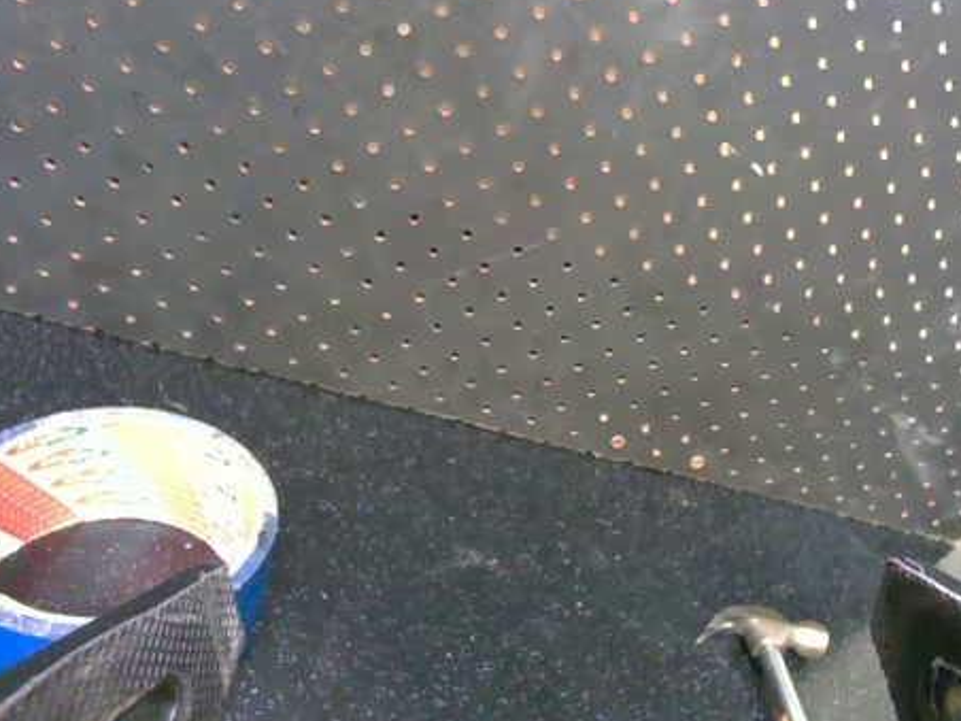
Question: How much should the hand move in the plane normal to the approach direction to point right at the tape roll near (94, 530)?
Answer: Left by 0.169 metres, down by 0.097 metres

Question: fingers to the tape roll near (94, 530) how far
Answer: Around 0.226 metres

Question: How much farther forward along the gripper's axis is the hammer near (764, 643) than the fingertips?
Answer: Around 0.139 metres

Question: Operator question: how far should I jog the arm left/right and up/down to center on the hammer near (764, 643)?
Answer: Right by 0.088 metres, down by 0.180 metres

